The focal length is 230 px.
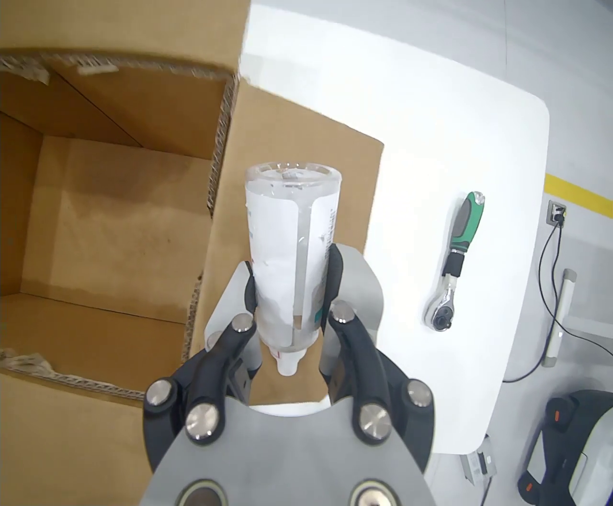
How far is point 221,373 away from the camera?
0.069 meters

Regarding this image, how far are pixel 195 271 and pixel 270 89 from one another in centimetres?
26.6

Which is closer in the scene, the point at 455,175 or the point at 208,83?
the point at 208,83

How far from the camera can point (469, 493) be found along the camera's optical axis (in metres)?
0.971

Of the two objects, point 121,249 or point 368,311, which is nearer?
point 368,311

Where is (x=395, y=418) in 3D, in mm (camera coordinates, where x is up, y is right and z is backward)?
(-45, 27, -63)

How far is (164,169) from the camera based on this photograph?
0.947 ft

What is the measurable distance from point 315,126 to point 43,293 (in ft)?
1.273

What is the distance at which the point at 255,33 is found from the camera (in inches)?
11.86

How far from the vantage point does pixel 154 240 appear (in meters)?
0.294

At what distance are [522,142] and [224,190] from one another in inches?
18.72

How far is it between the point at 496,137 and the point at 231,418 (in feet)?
1.589

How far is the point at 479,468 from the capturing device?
2.992 ft

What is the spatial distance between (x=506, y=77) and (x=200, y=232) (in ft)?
5.345

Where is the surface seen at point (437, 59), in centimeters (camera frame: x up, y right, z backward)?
(29.6, 21.4, -32.1)

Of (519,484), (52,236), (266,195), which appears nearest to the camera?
(266,195)

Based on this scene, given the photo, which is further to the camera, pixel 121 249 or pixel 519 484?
pixel 519 484

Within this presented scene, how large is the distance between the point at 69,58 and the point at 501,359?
60.4 cm

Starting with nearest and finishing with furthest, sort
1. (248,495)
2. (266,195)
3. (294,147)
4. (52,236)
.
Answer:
(248,495) < (266,195) < (294,147) < (52,236)

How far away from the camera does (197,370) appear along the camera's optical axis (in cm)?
7.1

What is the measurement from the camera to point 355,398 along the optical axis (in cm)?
6.0

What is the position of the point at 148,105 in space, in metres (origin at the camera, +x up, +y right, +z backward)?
(0.129, -0.129, -0.192)

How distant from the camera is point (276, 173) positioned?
3.63 inches
